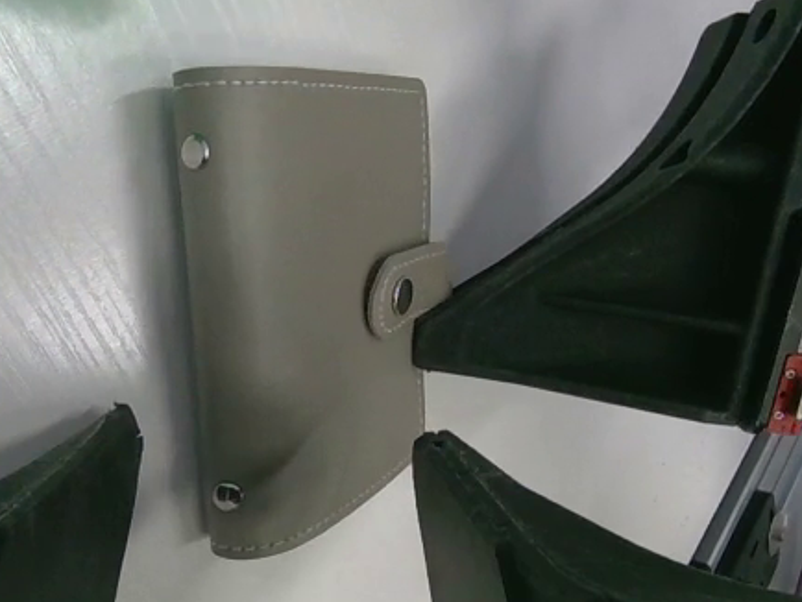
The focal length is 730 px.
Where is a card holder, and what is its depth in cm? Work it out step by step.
Position in the image: (316, 268)
Edges: (302, 71), (335, 524)
Apparent size = √((335 − 302)² + (524 − 71)²) = 454 px
Real size ≈ 10.4 cm
Distance = focal length × real size / apparent size = 730 × 10.4 / 454 = 16.7 cm
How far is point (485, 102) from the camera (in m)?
0.23
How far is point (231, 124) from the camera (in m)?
0.14
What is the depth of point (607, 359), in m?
0.19
